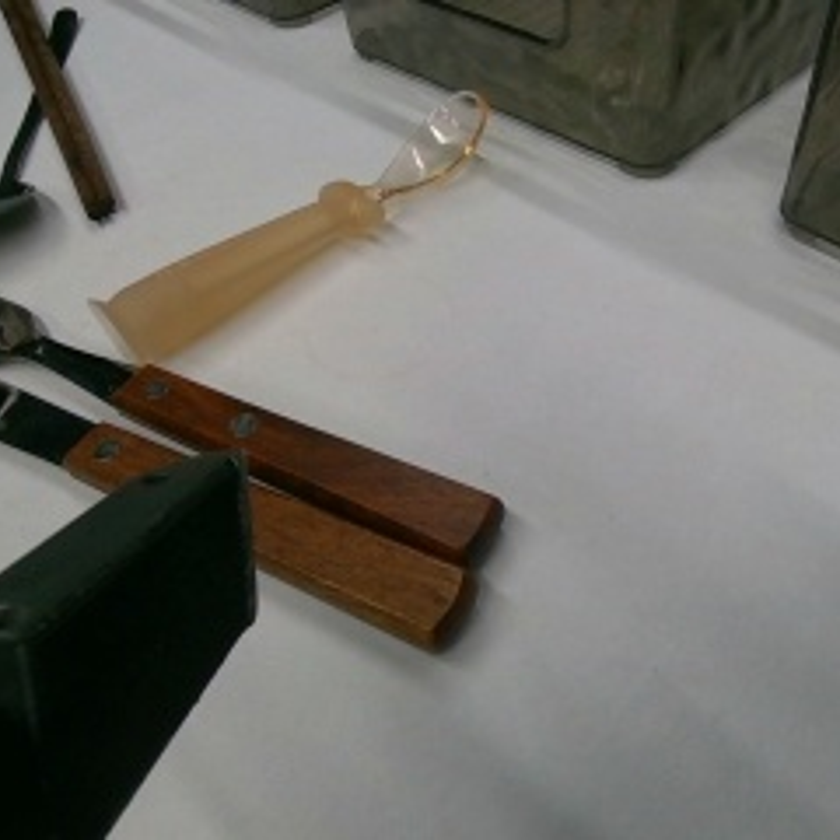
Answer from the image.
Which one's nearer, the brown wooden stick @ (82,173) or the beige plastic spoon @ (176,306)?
The beige plastic spoon
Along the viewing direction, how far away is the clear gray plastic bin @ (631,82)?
About 21.5 cm
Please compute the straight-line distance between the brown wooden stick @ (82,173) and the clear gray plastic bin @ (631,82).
About 17.9 cm
